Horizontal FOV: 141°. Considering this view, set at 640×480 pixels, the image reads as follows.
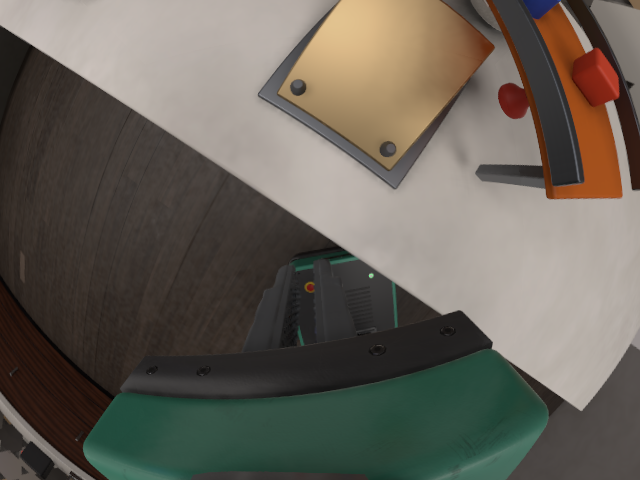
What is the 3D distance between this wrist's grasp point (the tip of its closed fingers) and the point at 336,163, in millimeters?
161

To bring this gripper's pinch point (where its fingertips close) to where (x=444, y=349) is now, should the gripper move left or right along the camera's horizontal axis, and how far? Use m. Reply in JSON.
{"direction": "right", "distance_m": 0.041}

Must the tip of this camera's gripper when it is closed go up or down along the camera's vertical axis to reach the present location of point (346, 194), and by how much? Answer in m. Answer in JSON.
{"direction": "up", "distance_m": 0.080}

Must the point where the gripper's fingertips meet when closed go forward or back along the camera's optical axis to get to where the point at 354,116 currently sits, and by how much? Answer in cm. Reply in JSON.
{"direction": "forward", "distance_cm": 7.3}

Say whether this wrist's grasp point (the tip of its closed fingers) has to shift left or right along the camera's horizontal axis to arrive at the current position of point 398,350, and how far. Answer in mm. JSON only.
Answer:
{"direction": "right", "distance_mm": 30}

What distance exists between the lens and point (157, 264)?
4.222 feet

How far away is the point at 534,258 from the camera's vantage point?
335 mm

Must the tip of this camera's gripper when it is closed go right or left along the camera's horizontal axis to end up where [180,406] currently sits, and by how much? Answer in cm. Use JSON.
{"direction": "left", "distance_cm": 2.6}

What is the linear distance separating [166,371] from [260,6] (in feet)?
1.258

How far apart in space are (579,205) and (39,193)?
109.10 inches

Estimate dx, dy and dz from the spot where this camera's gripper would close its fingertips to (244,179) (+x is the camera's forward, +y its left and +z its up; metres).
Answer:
(0.109, 0.080, 0.098)

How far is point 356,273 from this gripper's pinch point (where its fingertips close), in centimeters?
90.2

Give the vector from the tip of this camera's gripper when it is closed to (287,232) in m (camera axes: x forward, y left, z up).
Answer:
(1.086, 0.151, 0.064)

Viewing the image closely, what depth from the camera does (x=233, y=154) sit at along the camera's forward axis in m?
0.284

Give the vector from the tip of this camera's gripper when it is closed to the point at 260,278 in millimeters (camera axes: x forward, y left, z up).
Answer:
(1142, 303, -175)

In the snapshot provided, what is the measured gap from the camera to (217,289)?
1.334m

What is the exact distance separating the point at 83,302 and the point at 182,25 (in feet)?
6.864

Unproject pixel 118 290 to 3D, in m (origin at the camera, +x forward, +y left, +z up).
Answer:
(1.322, 1.323, -0.332)

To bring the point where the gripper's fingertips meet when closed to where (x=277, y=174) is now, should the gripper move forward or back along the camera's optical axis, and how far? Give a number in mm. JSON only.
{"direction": "forward", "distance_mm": 109}

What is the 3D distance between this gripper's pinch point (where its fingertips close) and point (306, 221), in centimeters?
13.4
